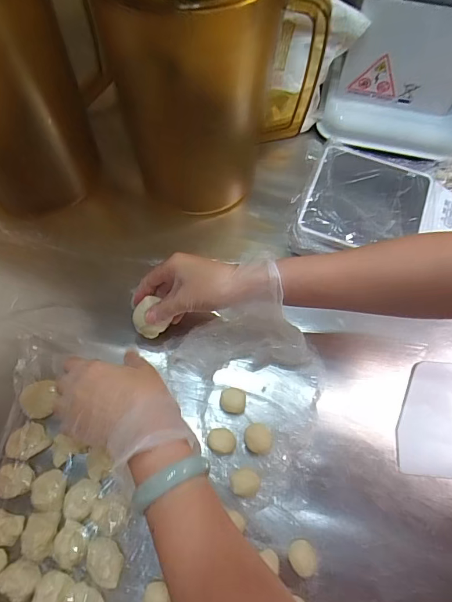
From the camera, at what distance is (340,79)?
1.932 ft

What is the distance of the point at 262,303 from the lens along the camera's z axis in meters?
0.399

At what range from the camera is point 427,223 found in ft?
1.747

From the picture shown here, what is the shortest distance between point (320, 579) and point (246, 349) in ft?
0.785

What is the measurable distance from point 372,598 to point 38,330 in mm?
464

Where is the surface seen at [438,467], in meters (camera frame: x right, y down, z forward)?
(0.231, 0.182, 0.440)

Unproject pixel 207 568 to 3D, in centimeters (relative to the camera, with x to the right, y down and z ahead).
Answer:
(-1.1, 16.0, 24.0)

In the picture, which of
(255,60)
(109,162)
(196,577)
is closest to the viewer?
(196,577)

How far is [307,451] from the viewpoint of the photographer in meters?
0.434

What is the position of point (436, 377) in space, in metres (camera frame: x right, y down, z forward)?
(0.250, 0.091, 0.483)

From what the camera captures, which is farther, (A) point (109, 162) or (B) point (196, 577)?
(A) point (109, 162)

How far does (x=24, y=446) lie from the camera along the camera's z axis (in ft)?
1.366

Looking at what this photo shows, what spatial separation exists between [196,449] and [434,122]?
56.8cm

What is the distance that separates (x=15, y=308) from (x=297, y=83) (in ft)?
1.551

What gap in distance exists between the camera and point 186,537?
0.253 meters

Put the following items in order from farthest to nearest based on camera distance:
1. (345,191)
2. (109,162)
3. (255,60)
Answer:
1. (109,162)
2. (345,191)
3. (255,60)

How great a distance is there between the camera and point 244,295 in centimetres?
39.3

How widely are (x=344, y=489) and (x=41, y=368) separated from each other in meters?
0.364

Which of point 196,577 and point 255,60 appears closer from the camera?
point 196,577

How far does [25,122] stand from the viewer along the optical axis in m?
0.480

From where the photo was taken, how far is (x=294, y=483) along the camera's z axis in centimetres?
42.3

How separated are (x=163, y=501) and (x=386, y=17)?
0.572 meters
